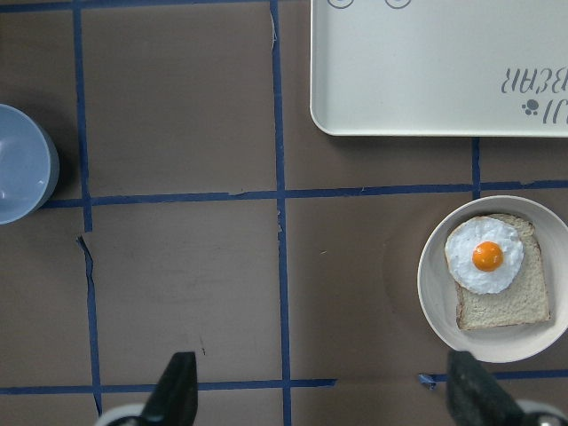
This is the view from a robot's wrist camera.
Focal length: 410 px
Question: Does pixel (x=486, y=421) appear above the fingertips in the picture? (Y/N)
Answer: N.

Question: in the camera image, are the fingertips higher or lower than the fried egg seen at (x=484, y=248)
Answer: The fingertips are lower in the camera image.

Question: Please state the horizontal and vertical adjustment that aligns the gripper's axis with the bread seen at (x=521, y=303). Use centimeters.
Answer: Move the gripper 27.0cm right and 8.5cm down.

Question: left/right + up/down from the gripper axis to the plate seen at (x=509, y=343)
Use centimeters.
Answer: Go 26.1cm right and 13.7cm down.

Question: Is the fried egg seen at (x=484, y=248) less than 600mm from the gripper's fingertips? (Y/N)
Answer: Y

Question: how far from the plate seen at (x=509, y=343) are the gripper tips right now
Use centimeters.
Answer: I'd put it at 44.2cm.

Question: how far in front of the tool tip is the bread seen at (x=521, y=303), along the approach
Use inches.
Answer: Approximately 12.8in.

